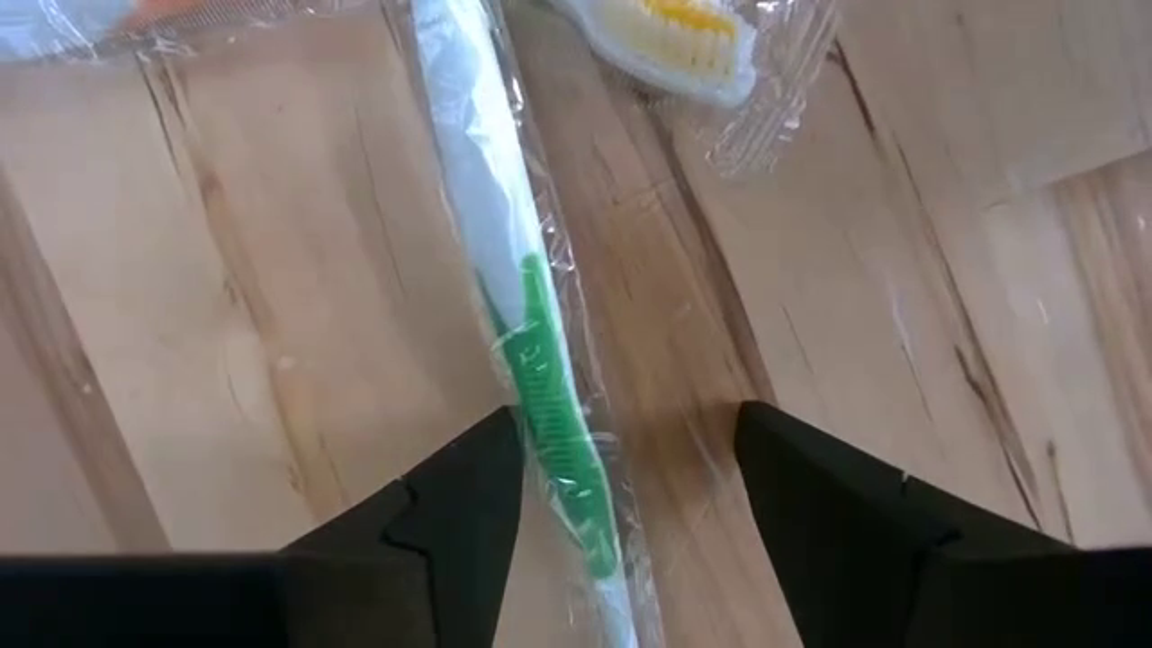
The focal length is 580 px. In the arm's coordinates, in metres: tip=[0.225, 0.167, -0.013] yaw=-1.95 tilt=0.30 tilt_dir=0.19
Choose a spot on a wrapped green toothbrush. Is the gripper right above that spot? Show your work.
Wrapped green toothbrush: pixel (540, 378)
Spot straight below the gripper: (642, 424)
Error right in the picture: about -0.017 m
Error up in the picture: about 0.010 m
Picture right, in the arm's axes = (cos(yaw), sin(yaw)) = (cos(-1.95), sin(-1.95)) = (-0.370, -0.929)
Picture up, in the arm's axes = (-sin(yaw), cos(yaw)) = (0.929, -0.370)
Move = error right * picture right + error up * picture up = -0.017 * (-0.370, -0.929) + 0.010 * (0.929, -0.370) = (0.016, 0.012) m
Goal = tip + move = (0.225, 0.167) + (0.016, 0.012) = (0.241, 0.179) m
Length of the move = sqrt(0.016^2 + 0.012^2) = 0.02000 m
Lined up (within 0.02 m)? 0.02000 >= 0.02, so no
